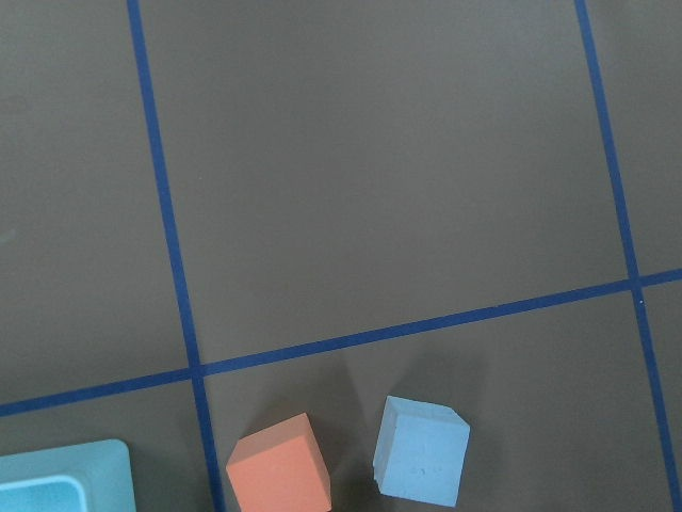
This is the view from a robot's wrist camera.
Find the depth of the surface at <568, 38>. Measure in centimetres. 45.4
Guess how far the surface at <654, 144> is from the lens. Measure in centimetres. 45.7
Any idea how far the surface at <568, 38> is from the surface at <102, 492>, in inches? 21.1
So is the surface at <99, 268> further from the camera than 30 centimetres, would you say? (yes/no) Yes
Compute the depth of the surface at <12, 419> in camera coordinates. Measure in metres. 0.415
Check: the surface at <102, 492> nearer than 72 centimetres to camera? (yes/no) Yes
